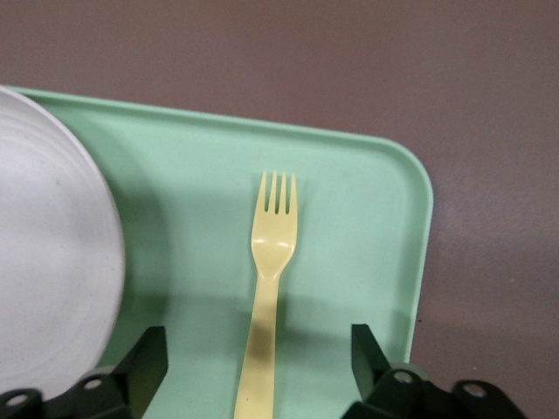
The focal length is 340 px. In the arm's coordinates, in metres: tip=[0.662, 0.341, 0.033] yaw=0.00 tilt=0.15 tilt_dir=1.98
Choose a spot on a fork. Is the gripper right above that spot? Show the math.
Fork: at (269, 288)
Where the gripper would land: (264, 319)
Offset right in the picture ≈ 0.002 m
Offset up in the picture ≈ 0.017 m
Picture right, in the arm's axes = (cos(yaw), sin(yaw)) = (cos(0.00), sin(0.00)) = (1.000, 0.000)
Picture up, in the arm's axes = (-sin(yaw), cos(yaw)) = (0.000, 1.000)
Move = offset right · picture right + offset up · picture up = 0.002 · (1.000, 0.000) + 0.017 · (0.000, 1.000) = (0.002, 0.017) m
Target = tip + move = (0.662, 0.341) + (0.002, 0.017) = (0.664, 0.358) m
Distance to move = √(0.002² + 0.017²) = 0.017 m
Lined up (within 0.02 m)? 0.017 < 0.02, so yes
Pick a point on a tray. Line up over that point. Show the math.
Tray: at (367, 227)
Where the gripper would land: (264, 319)
Offset right in the picture ≈ 0.058 m
Offset up in the picture ≈ 0.050 m
Picture right, in the arm's axes = (cos(yaw), sin(yaw)) = (cos(0.00), sin(0.00)) = (1.000, 0.000)
Picture up, in the arm's axes = (-sin(yaw), cos(yaw)) = (0.000, 1.000)
Move = offset right · picture right + offset up · picture up = 0.058 · (1.000, 0.000) + 0.050 · (0.000, 1.000) = (0.058, 0.050) m
Target = tip + move = (0.662, 0.341) + (0.058, 0.050) = (0.720, 0.391) m
Distance to move = √(0.058² + 0.050²) = 0.077 m
Lined up before moving (within 0.02 m)? 0.077 ≥ 0.02, so no
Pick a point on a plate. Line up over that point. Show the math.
Plate: at (49, 253)
Where the gripper would land: (264, 319)
Offset right in the picture ≈ -0.120 m
Offset up in the picture ≈ 0.038 m
Picture right, in the arm's axes = (cos(yaw), sin(yaw)) = (cos(0.00), sin(0.00)) = (1.000, 0.000)
Picture up, in the arm's axes = (-sin(yaw), cos(yaw)) = (0.000, 1.000)
Move = offset right · picture right + offset up · picture up = -0.120 · (1.000, 0.000) + 0.038 · (0.000, 1.000) = (-0.120, 0.038) m
Target = tip + move = (0.662, 0.341) + (-0.120, 0.038) = (0.542, 0.379) m
Distance to move = √((-0.120)² + 0.038²) = 0.126 m
Lined up before moving (within 0.02 m)? 0.126 ≥ 0.02, so no
